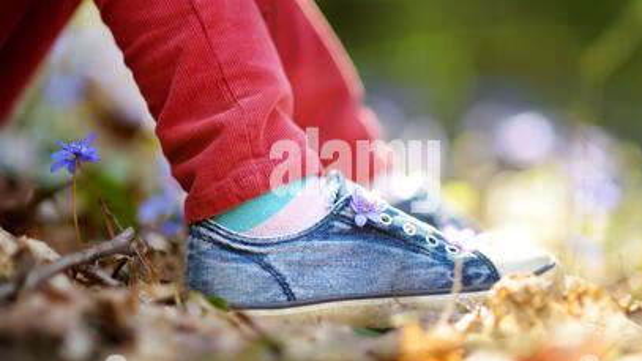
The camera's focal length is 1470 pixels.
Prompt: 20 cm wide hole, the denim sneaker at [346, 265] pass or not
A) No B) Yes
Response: B) Yes

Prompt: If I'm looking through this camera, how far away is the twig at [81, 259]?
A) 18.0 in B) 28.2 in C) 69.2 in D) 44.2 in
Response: B) 28.2 in

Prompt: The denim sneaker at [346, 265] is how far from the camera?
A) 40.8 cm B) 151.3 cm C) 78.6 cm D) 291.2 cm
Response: C) 78.6 cm

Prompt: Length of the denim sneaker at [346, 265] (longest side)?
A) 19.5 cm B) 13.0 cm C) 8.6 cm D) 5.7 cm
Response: A) 19.5 cm

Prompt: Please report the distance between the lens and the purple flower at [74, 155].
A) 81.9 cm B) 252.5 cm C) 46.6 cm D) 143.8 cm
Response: A) 81.9 cm

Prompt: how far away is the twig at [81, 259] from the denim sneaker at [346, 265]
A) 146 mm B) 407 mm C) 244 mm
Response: A) 146 mm

